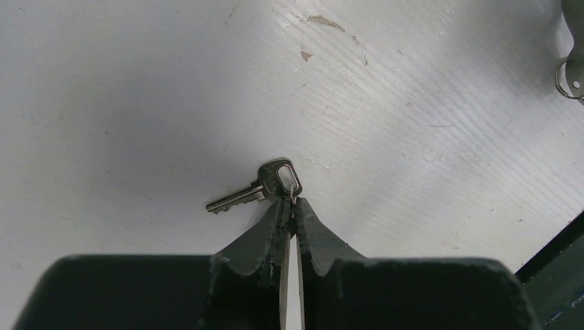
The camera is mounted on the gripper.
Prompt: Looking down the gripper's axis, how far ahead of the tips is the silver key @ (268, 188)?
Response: about 1.3 cm

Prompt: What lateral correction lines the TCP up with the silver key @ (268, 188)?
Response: left 1.3 cm

